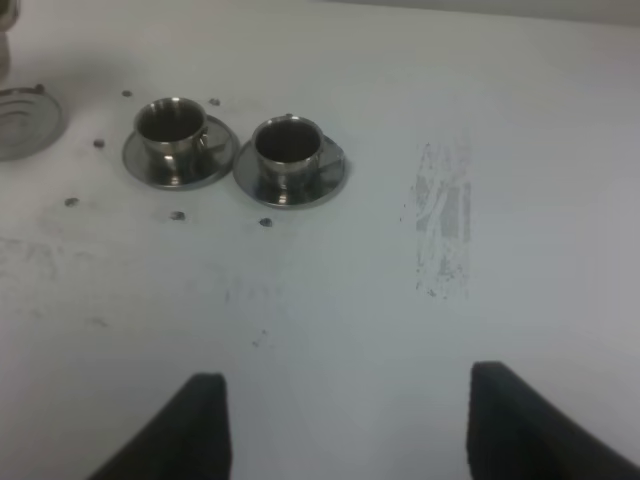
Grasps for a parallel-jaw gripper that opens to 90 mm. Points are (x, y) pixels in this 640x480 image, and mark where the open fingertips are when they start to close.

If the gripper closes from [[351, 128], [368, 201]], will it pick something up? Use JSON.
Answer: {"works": false, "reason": "misses"}

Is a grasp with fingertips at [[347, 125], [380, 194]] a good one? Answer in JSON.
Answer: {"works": false, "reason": "misses"}

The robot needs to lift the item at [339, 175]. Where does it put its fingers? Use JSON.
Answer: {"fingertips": [[234, 177], [343, 183]]}

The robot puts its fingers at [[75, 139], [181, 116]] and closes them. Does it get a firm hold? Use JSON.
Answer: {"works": false, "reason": "slips"}

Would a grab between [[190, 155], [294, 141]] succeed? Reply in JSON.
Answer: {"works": false, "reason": "blocked"}

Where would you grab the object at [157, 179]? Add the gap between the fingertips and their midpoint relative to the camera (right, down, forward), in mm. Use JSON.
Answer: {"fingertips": [[127, 174], [234, 153]], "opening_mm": 88, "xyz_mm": [-114, -63, 499]}

